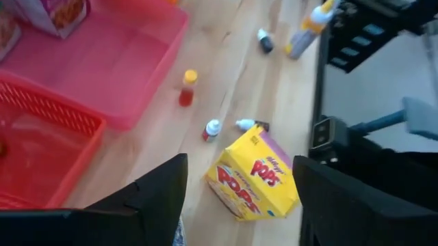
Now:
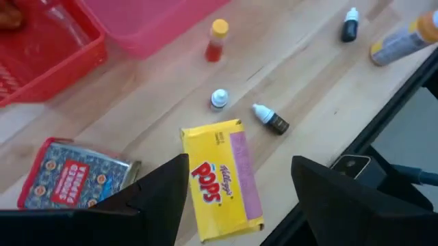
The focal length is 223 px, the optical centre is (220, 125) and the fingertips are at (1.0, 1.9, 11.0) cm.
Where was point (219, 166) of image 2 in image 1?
[265, 158]
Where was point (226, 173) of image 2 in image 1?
[272, 160]
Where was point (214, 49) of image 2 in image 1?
[188, 95]
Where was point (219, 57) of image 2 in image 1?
[192, 100]
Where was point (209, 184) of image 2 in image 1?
[267, 173]
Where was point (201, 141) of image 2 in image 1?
[245, 148]
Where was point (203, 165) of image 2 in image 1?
[256, 163]
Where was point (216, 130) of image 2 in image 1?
[248, 136]
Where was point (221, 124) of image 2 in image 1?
[248, 133]
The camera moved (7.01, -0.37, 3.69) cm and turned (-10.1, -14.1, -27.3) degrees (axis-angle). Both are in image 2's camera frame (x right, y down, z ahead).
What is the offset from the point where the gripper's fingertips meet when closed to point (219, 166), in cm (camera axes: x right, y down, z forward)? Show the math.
In image 1: (265, 158)
Lens distortion: small
With the camera's turn undone = (265, 158) rotated by (10.1, 14.1, 27.3) degrees = (310, 152)
Disparity in x = 310 - 219 = 91 px
Pixels from centre = 310 - 220 = 90 px
Depth = (focal length · move right - pixels from centre · move ahead) / disparity = (223 · 7.01 - 90 · 3.69) / 91 = (1563.23 - 332.1) / 91 = 1231.13 / 91 = 13.5 cm
Right of the camera = (x - centre x) · depth / focal length = (219 - 220) · 13.5 / 223 = -0.1 cm
Down from the camera = (y - centre y) · depth / focal length = (166 - 125) · 13.5 / 223 = 2.5 cm
From the fingertips = (right, down, depth) - fingertips = (-0.1, 2.5, 13.5) - (1.0, 1.9, 11.0) = (-1.1, 0.6, 2.5) cm
If I closed now, would that point be between the fingertips? no
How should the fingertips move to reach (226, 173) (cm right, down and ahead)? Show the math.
In image 1: (272, 160)
Lens distortion: small
With the camera's turn undone = (272, 160) rotated by (10.1, 14.1, 27.3) degrees = (316, 157)
Disparity in x = 316 - 226 = 90 px
Pixels from centre = 316 - 220 = 96 px
Depth = (focal length · move right - pixels from centre · move ahead) / disparity = (223 · 7.01 - 96 · 3.69) / 90 = (1563.23 - 354.24) / 90 = 1208.99 / 90 = 13.4 cm
Right of the camera = (x - centre x) · depth / focal length = (226 - 220) · 13.4 / 223 = 0.4 cm
Down from the camera = (y - centre y) · depth / focal length = (173 - 125) · 13.4 / 223 = 2.9 cm
From the fingertips = (right, down, depth) - fingertips = (0.4, 2.9, 13.4) - (1.0, 1.9, 11.0) = (-0.6, 1.0, 2.4) cm
If I closed now, would that point be between the fingertips? no
